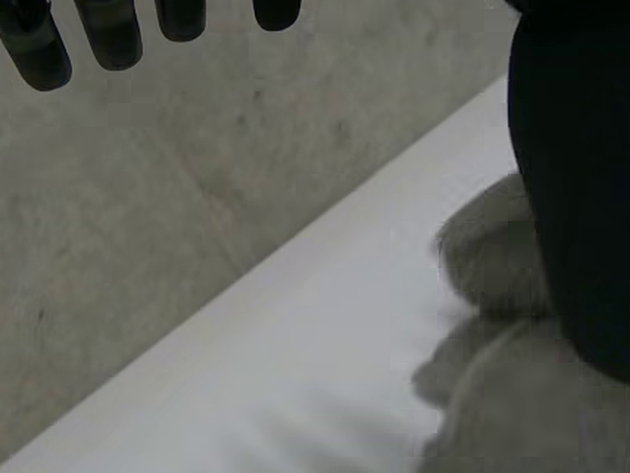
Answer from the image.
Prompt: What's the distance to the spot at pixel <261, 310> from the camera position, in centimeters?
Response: 54.4 centimeters

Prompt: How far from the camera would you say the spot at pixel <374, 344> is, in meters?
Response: 0.365 meters

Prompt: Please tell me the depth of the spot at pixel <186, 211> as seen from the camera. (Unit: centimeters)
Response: 66.5 centimeters

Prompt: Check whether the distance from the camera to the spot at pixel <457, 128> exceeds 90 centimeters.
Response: no

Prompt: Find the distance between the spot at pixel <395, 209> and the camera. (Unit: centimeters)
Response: 58.1 centimeters

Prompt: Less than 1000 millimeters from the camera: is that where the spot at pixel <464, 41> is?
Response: yes

